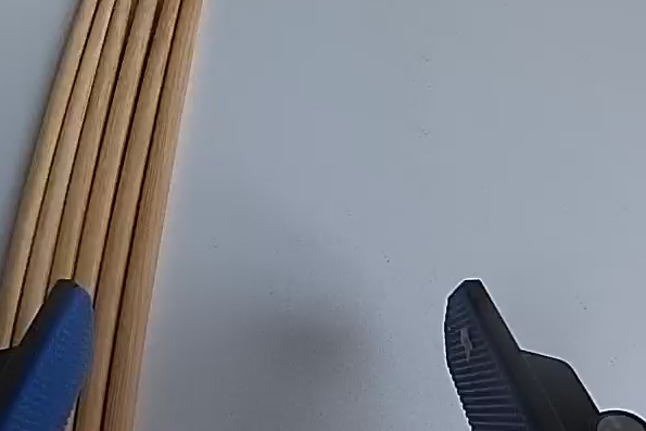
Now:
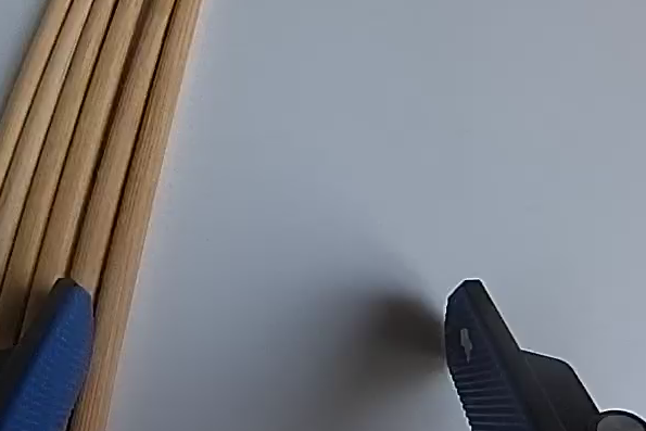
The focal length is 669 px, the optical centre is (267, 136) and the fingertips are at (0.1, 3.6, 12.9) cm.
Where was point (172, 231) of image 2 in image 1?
[185, 246]
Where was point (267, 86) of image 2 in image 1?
[258, 106]
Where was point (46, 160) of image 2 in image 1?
[73, 192]
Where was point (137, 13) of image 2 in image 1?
[142, 51]
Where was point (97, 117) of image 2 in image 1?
[113, 149]
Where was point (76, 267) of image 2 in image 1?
[101, 285]
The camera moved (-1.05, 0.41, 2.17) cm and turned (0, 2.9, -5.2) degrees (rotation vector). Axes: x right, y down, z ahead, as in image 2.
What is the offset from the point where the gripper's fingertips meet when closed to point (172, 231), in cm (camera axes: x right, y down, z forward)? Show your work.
Same point in image 1: (185, 246)
Lens distortion: small
With the camera's turn undone = (185, 246) rotated by (0, -2.9, 5.2) degrees = (141, 237)
Shift in x = 141 - 172 = -31 px
Pixels from centre = 141 - 267 = -126 px
Depth = (focal length * move right - pixels from centre * move ahead) / shift = (669 * (-1.05) - (-126) * 2.17) / (-31) = (-702.45 - (-273.42)) / (-31) = -429.03 / (-31) = 13.8 cm
Right of the camera = (x - centre x) * depth / focal length = (172 - 267) * 13.8 / 669 = -2.0 cm
Down from the camera = (y - centre y) * depth / focal length = (231 - 136) * 13.8 / 669 = 2.0 cm
From the fingertips = (right, down, depth) - fingertips = (-2.0, 2.0, 13.8) - (0.1, 3.6, 12.9) = (-2.1, -1.6, 0.9) cm
Between the fingers? maybe
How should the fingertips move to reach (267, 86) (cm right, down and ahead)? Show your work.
Same point in image 1: (258, 106)
Lens distortion: small
With the camera's turn undone = (258, 106) rotated by (0, -2.9, 5.2) degrees = (227, 104)
Shift in x = 227 - 267 = -40 px
Pixels from centre = 227 - 267 = -40 px
Depth = (focal length * move right - pixels from centre * move ahead) / shift = (669 * (-1.05) - (-40) * 2.17) / (-40) = (-702.45 - (-86.8)) / (-40) = -615.65 / (-40) = 15.4 cm
Right of the camera = (x - centre x) * depth / focal length = (267 - 267) * 15.4 / 669 = 0.0 cm
Down from the camera = (y - centre y) * depth / focal length = (86 - 136) * 15.4 / 669 = -1.2 cm
From the fingertips = (right, down, depth) - fingertips = (0.0, -1.2, 15.4) - (0.1, 3.6, 12.9) = (-0.1, -4.8, 2.5) cm
Between the fingers? no
